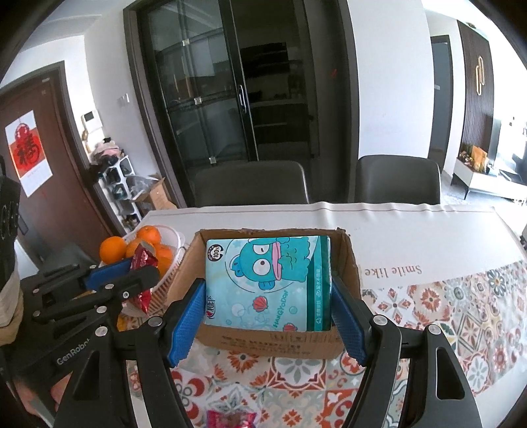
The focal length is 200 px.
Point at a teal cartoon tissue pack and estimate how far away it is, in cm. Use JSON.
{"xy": [273, 284], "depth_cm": 10.1}
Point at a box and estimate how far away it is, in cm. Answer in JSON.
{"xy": [317, 345], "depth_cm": 20.4}
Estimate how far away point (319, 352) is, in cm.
22.8
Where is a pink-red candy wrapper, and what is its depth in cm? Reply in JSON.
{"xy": [143, 256], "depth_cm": 14.1}
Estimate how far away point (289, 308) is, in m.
0.096
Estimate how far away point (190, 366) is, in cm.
27.6
